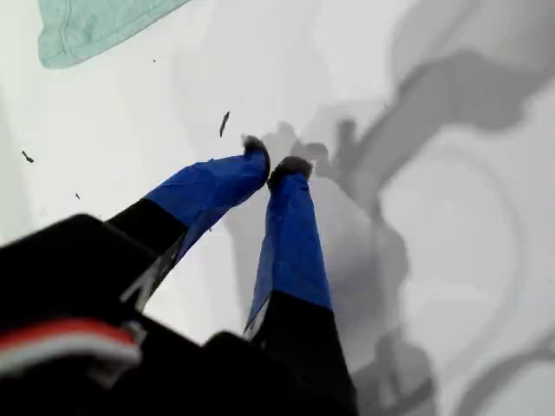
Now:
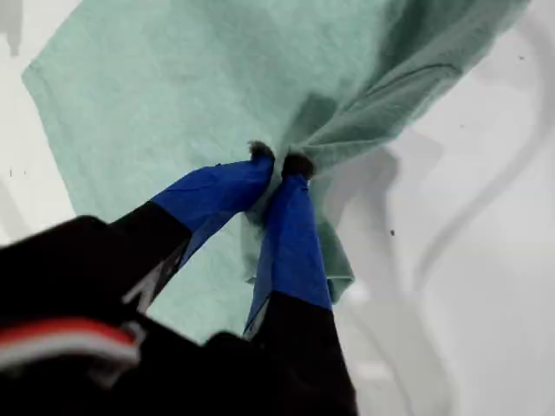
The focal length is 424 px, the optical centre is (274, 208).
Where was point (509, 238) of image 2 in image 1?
out of view
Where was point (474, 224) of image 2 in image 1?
out of view
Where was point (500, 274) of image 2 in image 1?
out of view
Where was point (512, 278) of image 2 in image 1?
out of view
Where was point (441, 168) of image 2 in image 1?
out of view
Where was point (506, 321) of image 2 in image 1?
out of view
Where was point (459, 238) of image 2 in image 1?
out of view
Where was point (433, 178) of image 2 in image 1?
out of view
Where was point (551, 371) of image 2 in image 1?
out of view
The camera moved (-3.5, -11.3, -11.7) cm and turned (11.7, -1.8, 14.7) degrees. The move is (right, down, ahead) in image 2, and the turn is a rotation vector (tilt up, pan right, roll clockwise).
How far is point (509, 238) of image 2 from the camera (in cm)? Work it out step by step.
Match in image 1: out of view, so can't triangulate
Depth ≈ 19.6 cm
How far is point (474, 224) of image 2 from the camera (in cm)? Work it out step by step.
Match in image 1: out of view, so can't triangulate
Depth ≈ 20.2 cm
